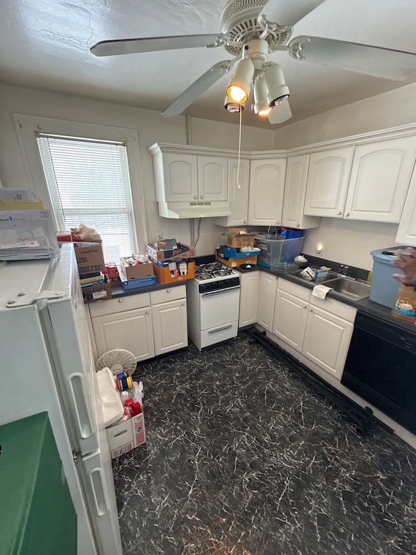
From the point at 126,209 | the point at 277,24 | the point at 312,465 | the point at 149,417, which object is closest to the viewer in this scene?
the point at 277,24

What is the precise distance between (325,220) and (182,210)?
62.9 inches

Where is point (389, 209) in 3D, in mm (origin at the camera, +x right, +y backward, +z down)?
(1436, -1811, -537)

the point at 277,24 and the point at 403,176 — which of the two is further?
the point at 403,176

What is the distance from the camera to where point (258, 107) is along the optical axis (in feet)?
3.52

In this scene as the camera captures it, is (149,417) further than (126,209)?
No

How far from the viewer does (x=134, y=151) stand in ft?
7.64

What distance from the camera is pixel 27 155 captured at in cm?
195

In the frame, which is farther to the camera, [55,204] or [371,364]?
[55,204]

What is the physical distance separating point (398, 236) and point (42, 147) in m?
3.00

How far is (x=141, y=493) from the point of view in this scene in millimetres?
1401

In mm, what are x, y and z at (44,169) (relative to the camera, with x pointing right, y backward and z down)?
(-1415, -2028, -938)

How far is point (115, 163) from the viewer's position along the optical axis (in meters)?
2.30

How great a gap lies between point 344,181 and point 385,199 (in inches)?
15.5

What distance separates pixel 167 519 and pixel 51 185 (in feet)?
8.49

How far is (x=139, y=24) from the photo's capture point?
118 centimetres

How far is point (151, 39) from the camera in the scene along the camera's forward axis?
81 centimetres

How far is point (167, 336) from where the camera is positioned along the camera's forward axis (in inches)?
96.6

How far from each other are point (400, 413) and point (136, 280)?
233 cm

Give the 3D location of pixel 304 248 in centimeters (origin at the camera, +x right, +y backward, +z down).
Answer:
(121, -288, -36)

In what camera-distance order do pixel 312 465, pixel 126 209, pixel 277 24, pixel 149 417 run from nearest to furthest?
pixel 277 24
pixel 312 465
pixel 149 417
pixel 126 209

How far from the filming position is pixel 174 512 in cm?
131

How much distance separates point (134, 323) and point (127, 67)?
1965 mm
